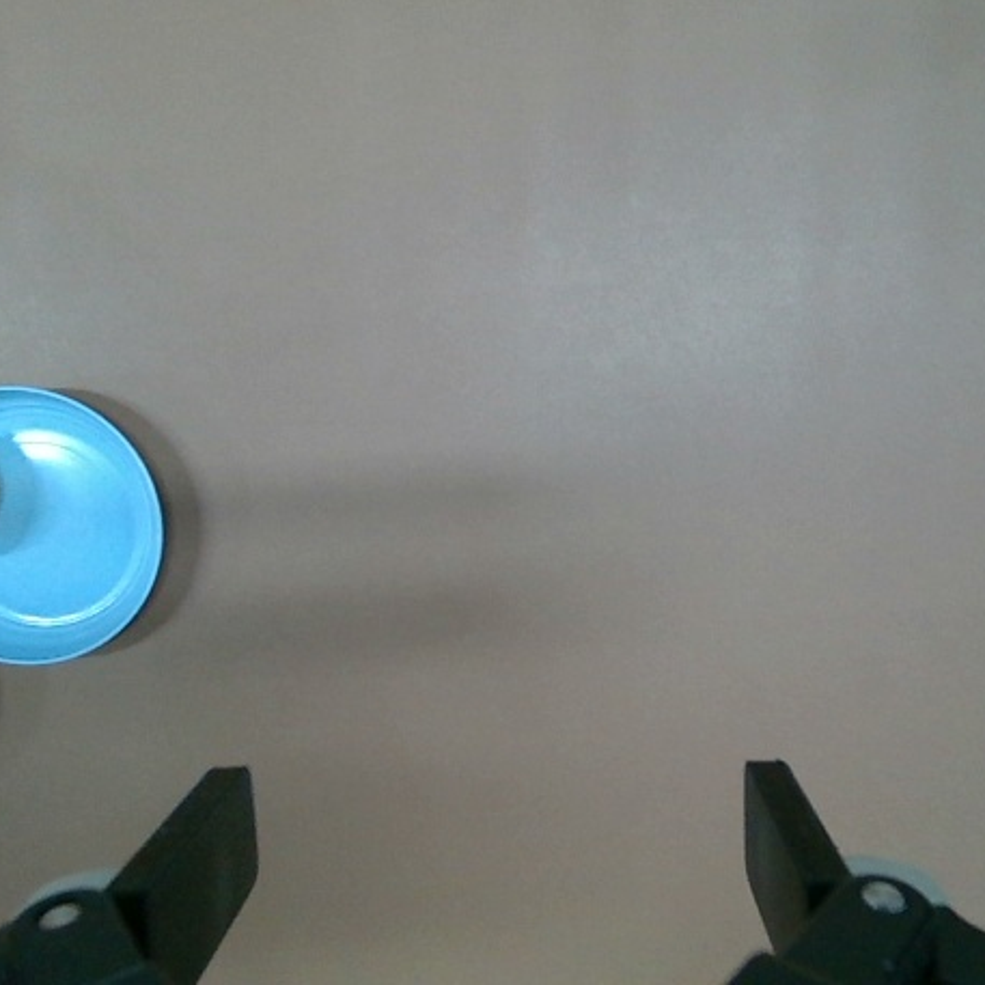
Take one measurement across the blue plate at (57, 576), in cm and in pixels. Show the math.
True span: about 19.5 cm
Edges: (22, 389), (22, 662)
Span in pixels = 662 - 389 = 273 px
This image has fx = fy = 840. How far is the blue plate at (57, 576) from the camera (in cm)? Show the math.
Distance = focal length * true span / span in pixels = 840 * 19.5 / 273 = 60.0 cm
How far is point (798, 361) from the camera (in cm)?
59.6
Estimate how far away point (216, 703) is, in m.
0.62
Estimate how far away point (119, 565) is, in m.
0.59
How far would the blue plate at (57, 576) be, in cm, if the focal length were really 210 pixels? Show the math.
Distance = focal length * true span / span in pixels = 210 * 19.5 / 273 = 15.0 cm
